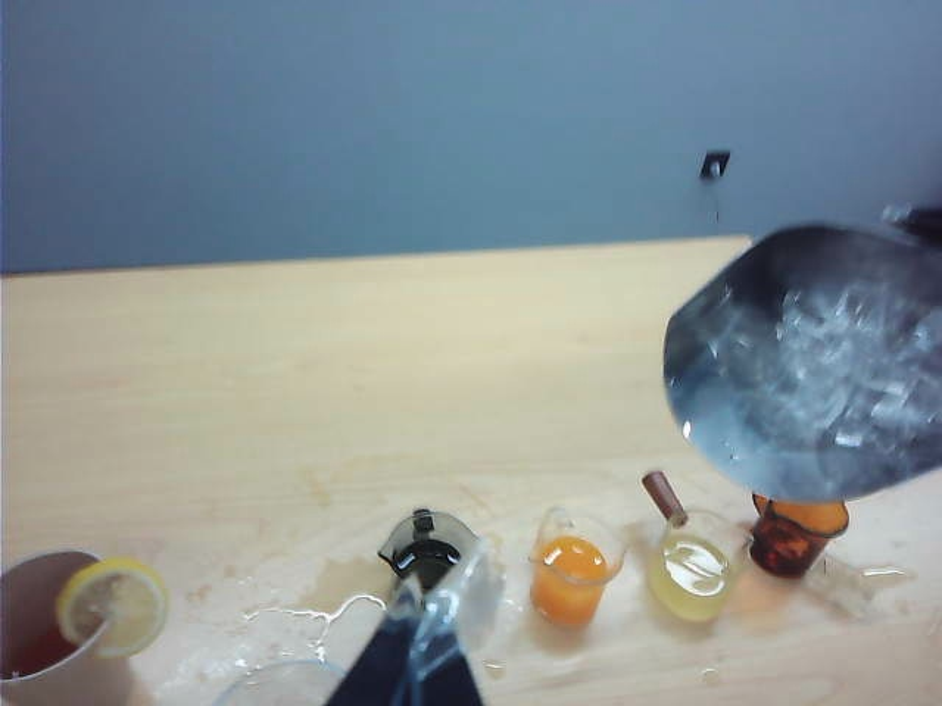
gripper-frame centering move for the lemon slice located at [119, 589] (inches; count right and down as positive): [-7.2, 7.9]
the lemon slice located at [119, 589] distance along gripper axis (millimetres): 183
